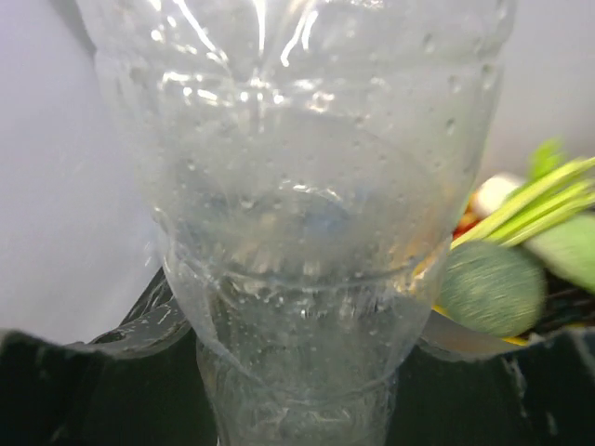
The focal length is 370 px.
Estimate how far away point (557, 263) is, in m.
0.449
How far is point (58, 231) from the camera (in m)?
0.703
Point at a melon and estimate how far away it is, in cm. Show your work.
Location: (493, 293)
Opposite edges: (444, 279), (544, 299)
Apparent span = √((544 − 444)² + (299 − 279)²) = 102 px
True span ≈ 11.0 cm
Depth = focal length × true span / apparent span = 370 × 11.0 / 102 = 39.9 cm
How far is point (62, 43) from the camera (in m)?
0.679
